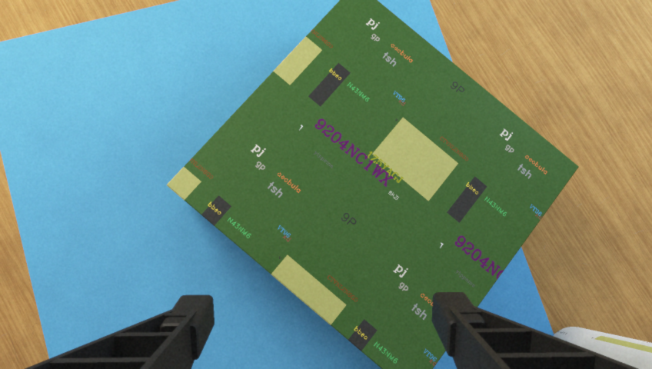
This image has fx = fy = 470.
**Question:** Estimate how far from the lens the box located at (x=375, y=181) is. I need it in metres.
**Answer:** 0.352 metres

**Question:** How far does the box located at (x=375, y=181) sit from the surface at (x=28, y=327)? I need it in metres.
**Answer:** 0.300 metres

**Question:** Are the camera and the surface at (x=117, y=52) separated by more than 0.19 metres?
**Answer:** yes

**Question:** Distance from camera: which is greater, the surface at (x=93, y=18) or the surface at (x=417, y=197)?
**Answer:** the surface at (x=93, y=18)

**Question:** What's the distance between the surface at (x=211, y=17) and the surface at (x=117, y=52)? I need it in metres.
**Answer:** 0.090 metres

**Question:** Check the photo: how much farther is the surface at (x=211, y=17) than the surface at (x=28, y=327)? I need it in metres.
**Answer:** 0.058 metres

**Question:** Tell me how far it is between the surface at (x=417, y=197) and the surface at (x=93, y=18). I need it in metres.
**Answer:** 0.329 metres

